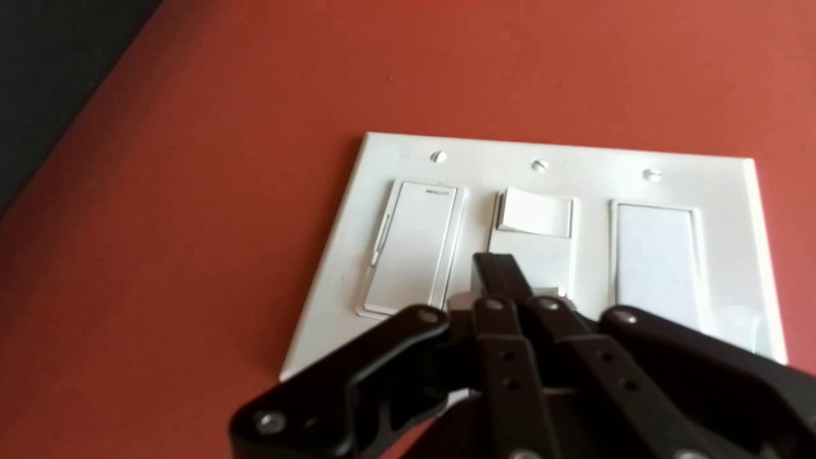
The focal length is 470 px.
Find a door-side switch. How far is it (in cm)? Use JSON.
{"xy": [660, 262], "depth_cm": 16.2}
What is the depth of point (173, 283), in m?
0.20
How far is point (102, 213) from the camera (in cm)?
22.6
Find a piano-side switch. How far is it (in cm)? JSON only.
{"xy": [411, 248], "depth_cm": 18.2}
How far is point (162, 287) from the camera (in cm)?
20.2
